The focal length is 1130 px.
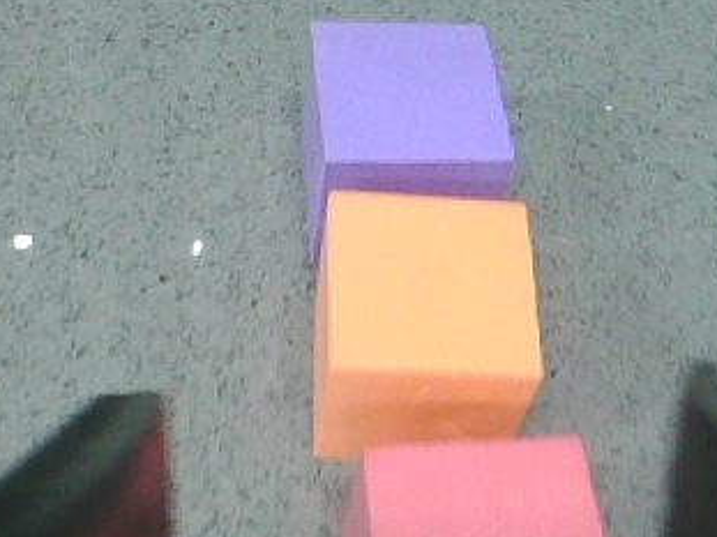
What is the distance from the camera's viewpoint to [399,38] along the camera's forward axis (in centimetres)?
37.4

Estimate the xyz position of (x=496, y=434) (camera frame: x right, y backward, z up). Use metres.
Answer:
(0.041, -0.332, -0.048)

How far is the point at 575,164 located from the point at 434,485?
18.2cm

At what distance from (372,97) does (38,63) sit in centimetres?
14.7

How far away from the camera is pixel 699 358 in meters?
0.386

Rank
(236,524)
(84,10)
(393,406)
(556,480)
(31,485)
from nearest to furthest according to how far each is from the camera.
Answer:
(31,485), (556,480), (393,406), (236,524), (84,10)

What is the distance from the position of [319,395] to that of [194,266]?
0.248 feet

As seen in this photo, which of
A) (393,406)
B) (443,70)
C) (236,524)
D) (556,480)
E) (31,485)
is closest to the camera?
(31,485)

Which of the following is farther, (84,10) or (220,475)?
(84,10)

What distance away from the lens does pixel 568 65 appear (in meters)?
0.459

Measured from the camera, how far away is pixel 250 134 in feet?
1.384

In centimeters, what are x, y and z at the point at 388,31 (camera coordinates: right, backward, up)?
(1.0, -37.5, 8.0)

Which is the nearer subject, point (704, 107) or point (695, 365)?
point (695, 365)

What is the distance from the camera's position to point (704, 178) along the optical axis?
17.00 inches

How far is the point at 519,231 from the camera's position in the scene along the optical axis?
331mm

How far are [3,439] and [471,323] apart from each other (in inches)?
5.72

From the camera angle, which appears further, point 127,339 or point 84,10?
point 84,10

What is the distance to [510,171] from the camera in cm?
35.4

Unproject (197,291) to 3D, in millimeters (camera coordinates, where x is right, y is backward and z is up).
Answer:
(-54, -382, -7)

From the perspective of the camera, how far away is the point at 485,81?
36.6 centimetres

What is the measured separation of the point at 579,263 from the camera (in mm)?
403

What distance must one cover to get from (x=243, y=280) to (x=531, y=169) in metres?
0.119

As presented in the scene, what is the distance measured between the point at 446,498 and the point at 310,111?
0.146m
